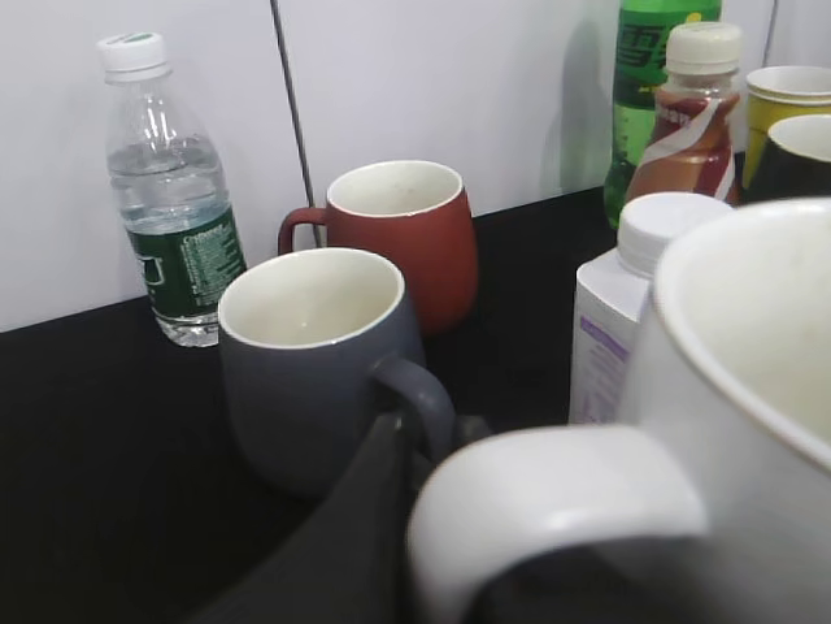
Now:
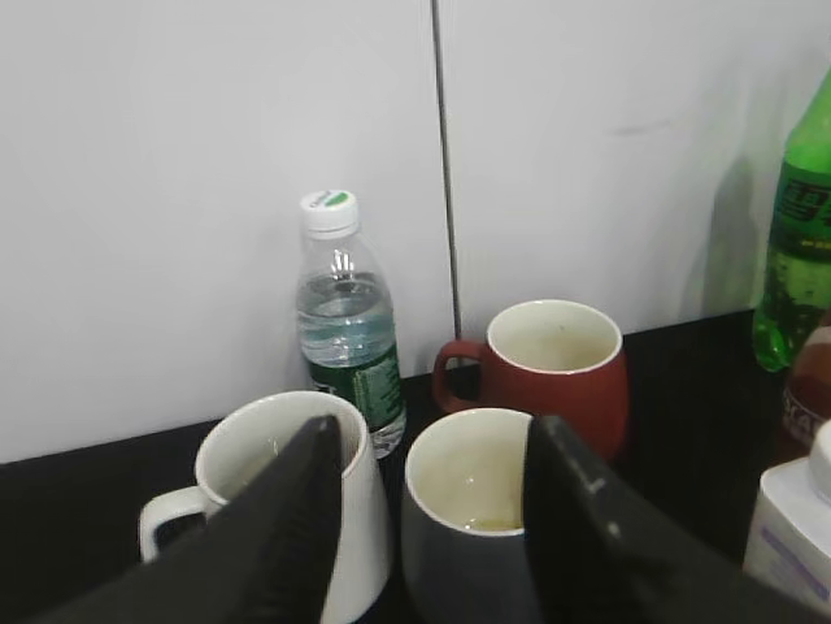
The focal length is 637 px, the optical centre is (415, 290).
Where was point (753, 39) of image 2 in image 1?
out of view
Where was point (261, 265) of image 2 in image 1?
[74, 137]
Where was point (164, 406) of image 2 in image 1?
out of view
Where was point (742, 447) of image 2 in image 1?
hidden
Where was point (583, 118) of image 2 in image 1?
out of view
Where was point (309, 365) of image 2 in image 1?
[133, 239]
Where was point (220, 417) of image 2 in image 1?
[49, 319]
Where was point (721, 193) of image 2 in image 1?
[569, 59]
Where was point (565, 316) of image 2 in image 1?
[412, 176]
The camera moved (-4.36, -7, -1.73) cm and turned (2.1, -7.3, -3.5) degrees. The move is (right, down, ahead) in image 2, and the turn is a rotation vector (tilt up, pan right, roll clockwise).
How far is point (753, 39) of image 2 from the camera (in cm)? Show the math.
Same point in image 1: out of view, so can't triangulate
Depth ~ 42.6 cm
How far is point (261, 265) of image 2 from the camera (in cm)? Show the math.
Same point in image 1: (74, 137)
Lens distortion: small
Without the rotation = (74, 137) rotated by (-2.1, 7.3, 3.5) degrees = (183, 152)
Disparity in y = 152 - 265 = -113 px
Pixels from centre = 152 - 290 = -138 px
Depth = (focal length * move down - pixels from centre * move ahead) / disparity = (637 * (-7) - (-138) * (-1.73)) / (-113) = (-4459 - 238.74) / (-113) = -4697.74 / (-113) = 41.6 cm
